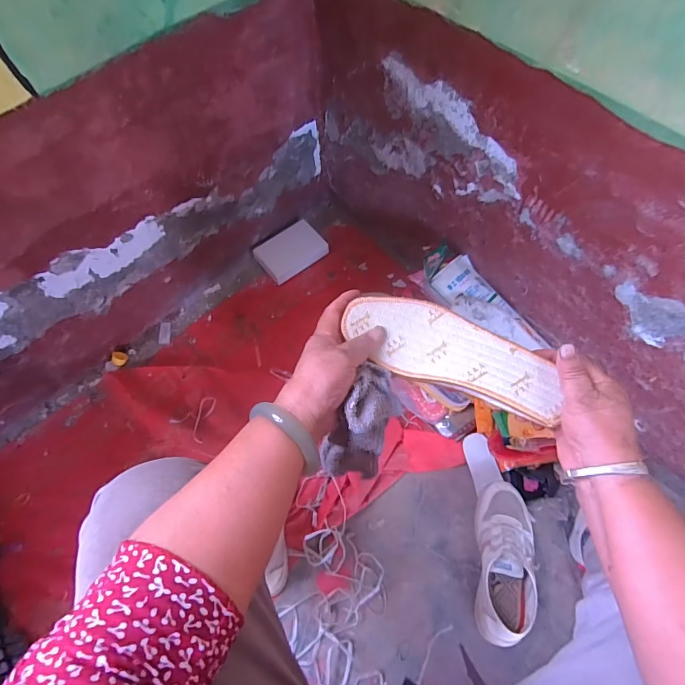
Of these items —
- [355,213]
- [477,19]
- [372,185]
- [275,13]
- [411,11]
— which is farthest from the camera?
[355,213]

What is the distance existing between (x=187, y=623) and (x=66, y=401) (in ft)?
2.589

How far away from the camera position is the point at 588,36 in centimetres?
44.4

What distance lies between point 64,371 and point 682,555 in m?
0.991

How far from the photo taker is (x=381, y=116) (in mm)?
747

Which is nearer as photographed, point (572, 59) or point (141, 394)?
point (572, 59)

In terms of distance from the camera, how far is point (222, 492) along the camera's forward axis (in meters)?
0.290

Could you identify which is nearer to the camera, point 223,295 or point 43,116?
point 43,116

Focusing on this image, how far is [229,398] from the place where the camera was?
2.781 ft

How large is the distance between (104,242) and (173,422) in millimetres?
361

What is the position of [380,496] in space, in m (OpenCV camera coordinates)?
(0.072, 0.288, 0.775)

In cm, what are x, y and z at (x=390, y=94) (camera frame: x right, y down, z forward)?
(8.1, -42.0, 69.9)

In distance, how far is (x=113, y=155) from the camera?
0.628m

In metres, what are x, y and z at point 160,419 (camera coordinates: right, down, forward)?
(-0.371, 0.157, 0.843)

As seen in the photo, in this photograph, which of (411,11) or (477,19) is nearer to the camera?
(477,19)

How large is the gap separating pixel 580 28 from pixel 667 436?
25.97 inches

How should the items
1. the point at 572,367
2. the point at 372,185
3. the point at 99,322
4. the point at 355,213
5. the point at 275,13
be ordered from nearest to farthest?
the point at 572,367, the point at 275,13, the point at 99,322, the point at 372,185, the point at 355,213

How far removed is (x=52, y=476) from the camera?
0.810 metres

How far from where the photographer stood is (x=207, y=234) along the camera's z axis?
878mm

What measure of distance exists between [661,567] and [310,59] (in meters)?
0.868

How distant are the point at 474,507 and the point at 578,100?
2.130ft

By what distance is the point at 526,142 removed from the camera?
0.569 meters

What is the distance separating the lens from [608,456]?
332 mm
